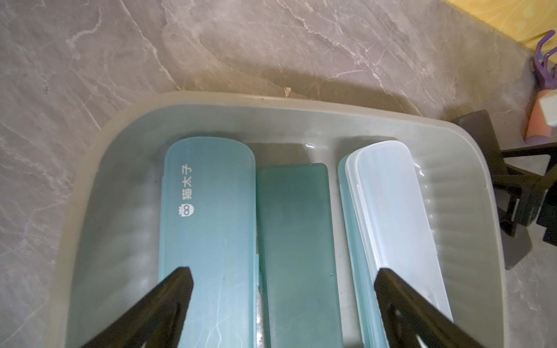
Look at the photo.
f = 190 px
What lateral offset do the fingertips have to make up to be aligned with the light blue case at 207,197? Something like 5.9 cm left.
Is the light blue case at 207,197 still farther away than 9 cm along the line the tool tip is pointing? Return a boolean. False
